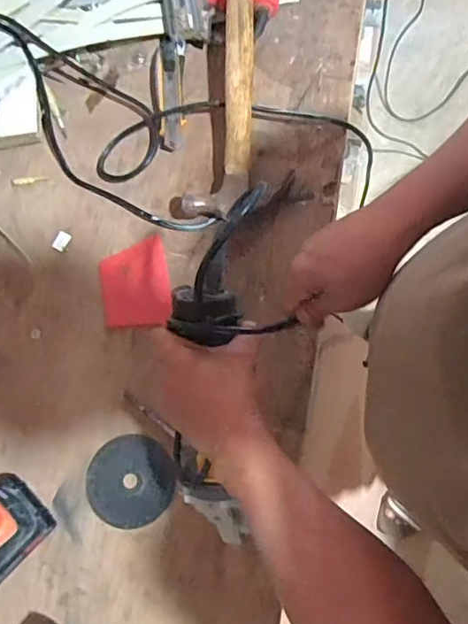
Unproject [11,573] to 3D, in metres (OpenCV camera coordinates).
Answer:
(-0.233, 0.288, 0.615)

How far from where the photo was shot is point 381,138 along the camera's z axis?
4.703 ft

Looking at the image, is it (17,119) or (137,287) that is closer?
(137,287)

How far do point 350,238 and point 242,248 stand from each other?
0.250m

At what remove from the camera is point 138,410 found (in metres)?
0.630

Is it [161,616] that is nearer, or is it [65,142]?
[161,616]

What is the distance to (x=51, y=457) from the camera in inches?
25.29

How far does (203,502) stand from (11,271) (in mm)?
375

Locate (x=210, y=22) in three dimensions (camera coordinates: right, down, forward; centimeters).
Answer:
(-2.0, -36.8, 71.4)

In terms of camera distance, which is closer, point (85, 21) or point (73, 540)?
point (73, 540)

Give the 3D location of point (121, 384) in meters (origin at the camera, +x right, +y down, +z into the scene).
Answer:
(-0.124, 0.089, 0.657)

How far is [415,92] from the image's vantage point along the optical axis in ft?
5.167

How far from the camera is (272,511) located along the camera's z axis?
0.389 m

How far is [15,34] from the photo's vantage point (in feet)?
2.419

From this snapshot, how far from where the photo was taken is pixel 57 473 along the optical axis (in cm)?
63.7

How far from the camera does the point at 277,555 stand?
1.230ft

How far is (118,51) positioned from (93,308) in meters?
0.344

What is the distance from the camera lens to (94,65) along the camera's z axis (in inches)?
29.85

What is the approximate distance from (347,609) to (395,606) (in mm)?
31

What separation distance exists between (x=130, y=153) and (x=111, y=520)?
442mm

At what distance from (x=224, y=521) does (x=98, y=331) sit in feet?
0.938
